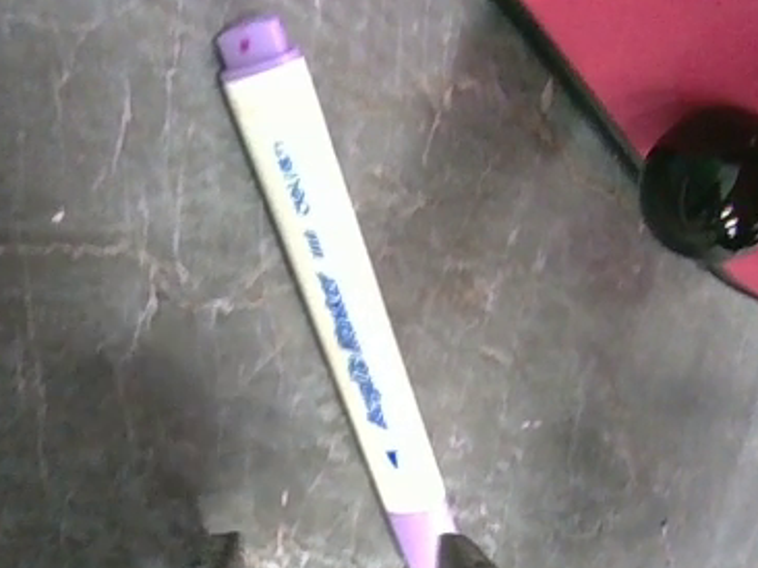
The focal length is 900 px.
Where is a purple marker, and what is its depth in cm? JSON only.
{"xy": [270, 88], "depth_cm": 13.4}
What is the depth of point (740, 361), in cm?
28.9
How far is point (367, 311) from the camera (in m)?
0.154
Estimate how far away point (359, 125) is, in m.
0.159
